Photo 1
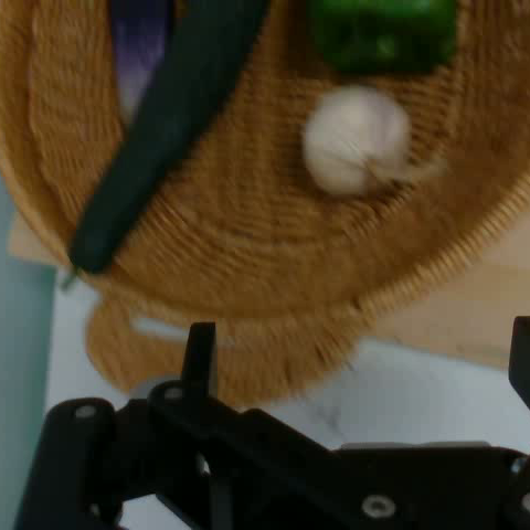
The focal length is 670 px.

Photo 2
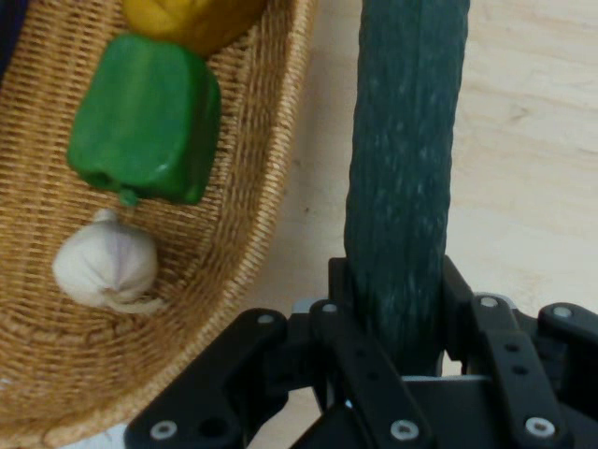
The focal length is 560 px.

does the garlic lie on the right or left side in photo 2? left
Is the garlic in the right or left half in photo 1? right
